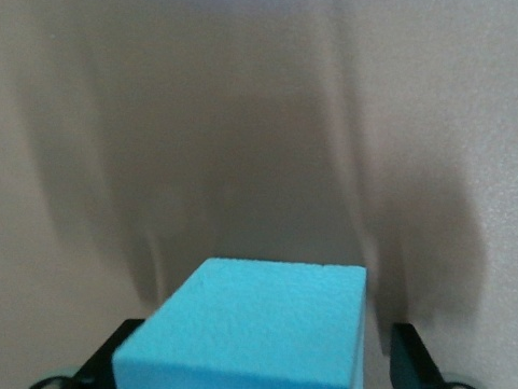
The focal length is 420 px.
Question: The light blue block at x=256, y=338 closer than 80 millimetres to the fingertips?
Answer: yes

